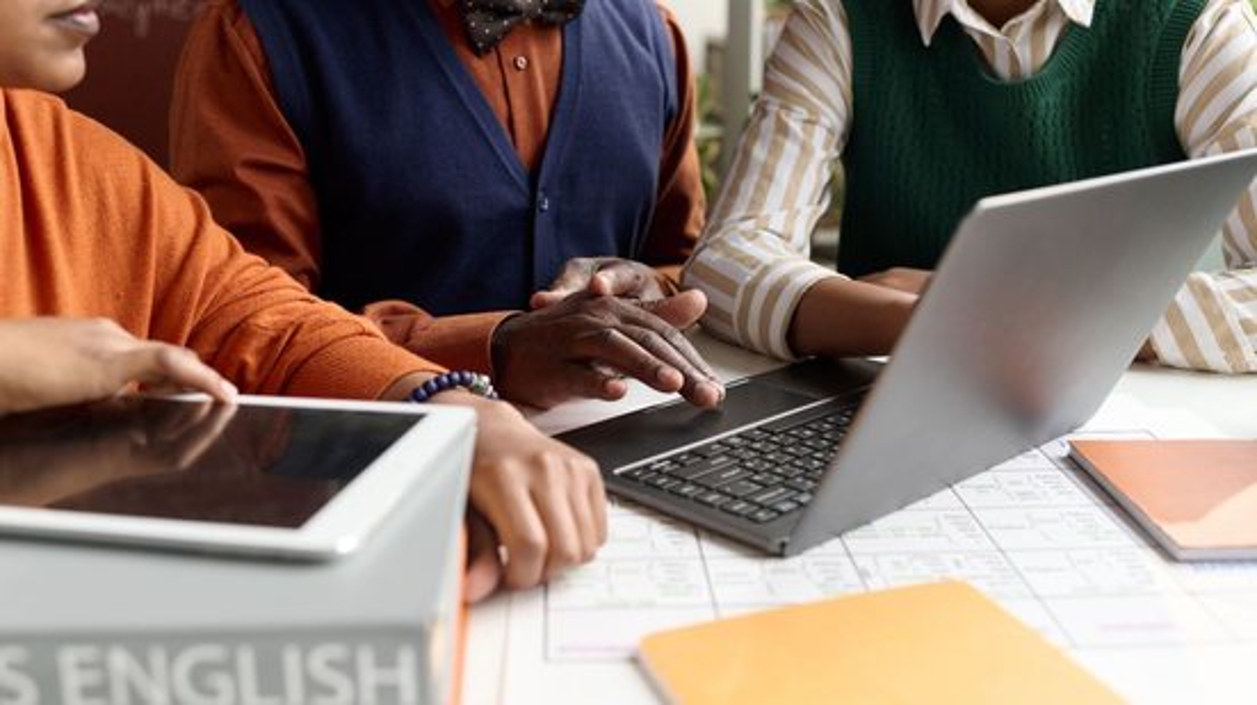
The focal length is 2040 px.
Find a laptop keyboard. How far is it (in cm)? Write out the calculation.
Position in the image: (753, 464)
Edges: (619, 475), (845, 434)
Size in pixels = √((845 − 619)² + (475 − 434)²) = 230 px
Real size ≈ 13.0 cm
Depth = focal length × real size / size in pixels = 2040 × 13.0 / 230 = 115.3 cm
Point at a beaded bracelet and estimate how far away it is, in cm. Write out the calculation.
Position in the image: (455, 382)
Edges: (411, 393), (491, 382)
Size in pixels = √((491 − 411)² + (393 − 382)²) = 81 px
Real size ≈ 4.7 cm
Depth = focal length × real size / size in pixels = 2040 × 4.7 / 81 = 118.4 cm
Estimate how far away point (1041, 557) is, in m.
1.065
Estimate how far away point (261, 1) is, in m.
1.577
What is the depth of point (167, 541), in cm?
85.6
